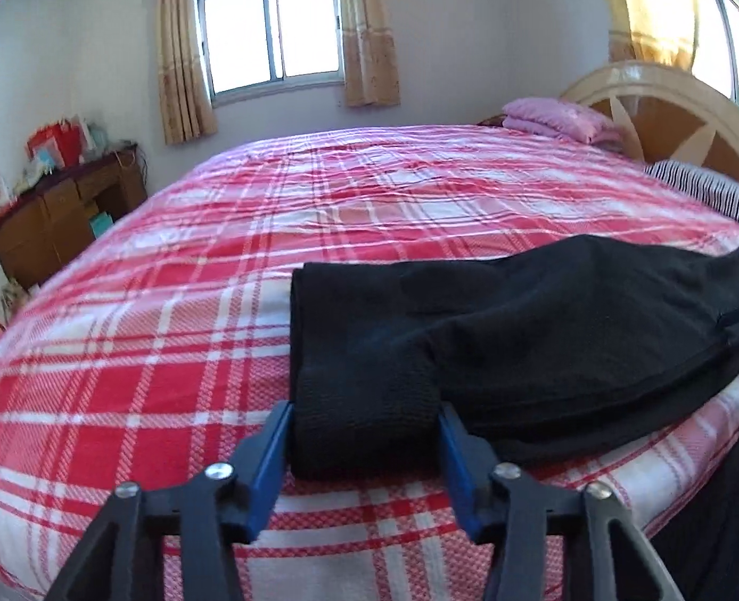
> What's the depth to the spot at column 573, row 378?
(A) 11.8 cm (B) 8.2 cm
A
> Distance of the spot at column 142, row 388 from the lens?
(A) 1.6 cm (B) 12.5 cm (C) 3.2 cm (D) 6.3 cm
B
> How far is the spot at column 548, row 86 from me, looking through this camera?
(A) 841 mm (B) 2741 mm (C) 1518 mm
C
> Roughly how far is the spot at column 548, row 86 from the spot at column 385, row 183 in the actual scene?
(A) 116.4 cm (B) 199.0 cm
B
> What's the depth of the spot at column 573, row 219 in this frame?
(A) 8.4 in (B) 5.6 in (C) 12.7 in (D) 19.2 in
C
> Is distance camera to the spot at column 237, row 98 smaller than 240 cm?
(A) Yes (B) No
A
